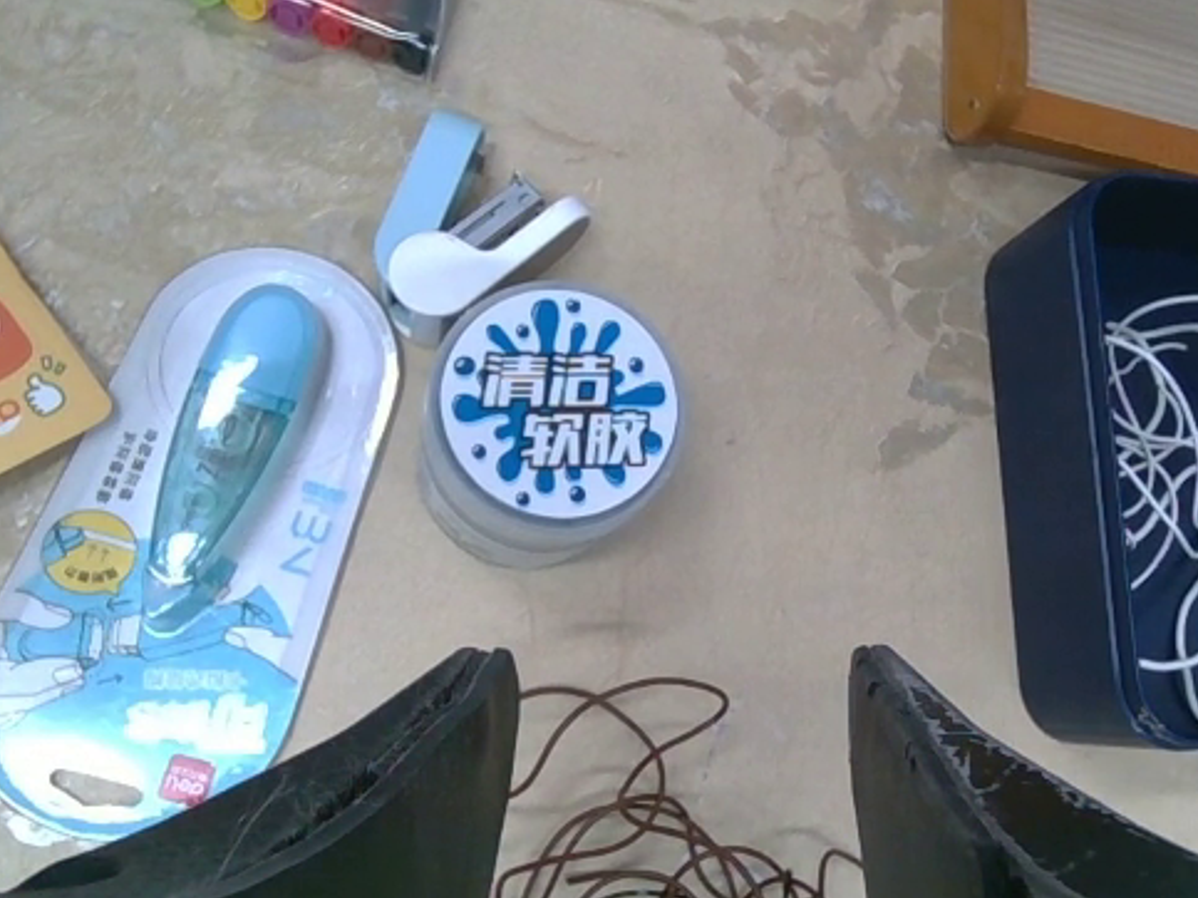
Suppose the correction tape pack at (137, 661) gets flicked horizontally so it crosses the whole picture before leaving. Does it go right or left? right
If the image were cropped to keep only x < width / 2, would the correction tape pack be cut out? no
